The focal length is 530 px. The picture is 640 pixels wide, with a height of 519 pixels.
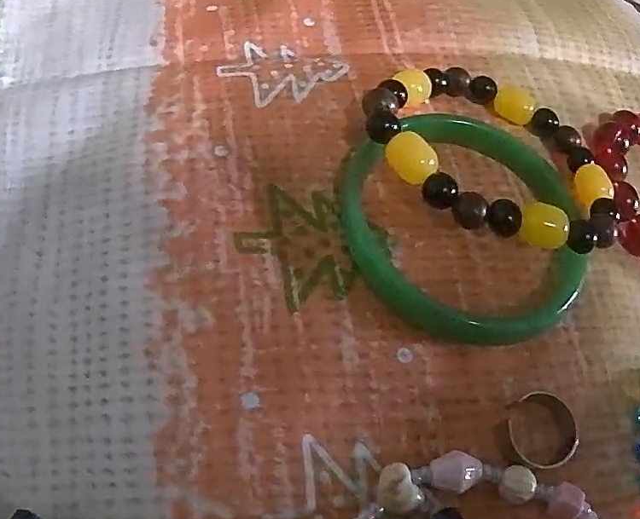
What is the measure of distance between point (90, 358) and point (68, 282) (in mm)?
22

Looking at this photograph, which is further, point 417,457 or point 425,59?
point 425,59

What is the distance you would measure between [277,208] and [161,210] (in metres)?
0.031

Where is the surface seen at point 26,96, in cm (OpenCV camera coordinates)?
(-9.5, -6.1, 15.4)

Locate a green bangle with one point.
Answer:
(459, 321)

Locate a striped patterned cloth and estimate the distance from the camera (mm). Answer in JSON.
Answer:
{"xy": [72, 296], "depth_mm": 122}

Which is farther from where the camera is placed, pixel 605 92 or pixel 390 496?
pixel 605 92

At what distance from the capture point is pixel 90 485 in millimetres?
100

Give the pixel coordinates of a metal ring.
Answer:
(540, 441)

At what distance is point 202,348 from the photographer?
11.9cm

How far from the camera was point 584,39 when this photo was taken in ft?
0.637

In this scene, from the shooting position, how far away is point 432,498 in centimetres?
10.9

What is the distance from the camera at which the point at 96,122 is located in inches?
5.93

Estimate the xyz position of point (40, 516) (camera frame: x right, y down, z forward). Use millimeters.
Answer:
(-62, 56, 94)

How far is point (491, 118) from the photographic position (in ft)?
0.550

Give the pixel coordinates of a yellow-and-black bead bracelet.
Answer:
(489, 159)

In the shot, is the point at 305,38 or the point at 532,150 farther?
the point at 305,38

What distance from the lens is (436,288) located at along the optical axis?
0.443 feet

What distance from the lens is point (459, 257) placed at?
140mm

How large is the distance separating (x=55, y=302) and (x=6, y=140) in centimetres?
6.5

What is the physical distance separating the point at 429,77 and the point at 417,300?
0.268 feet
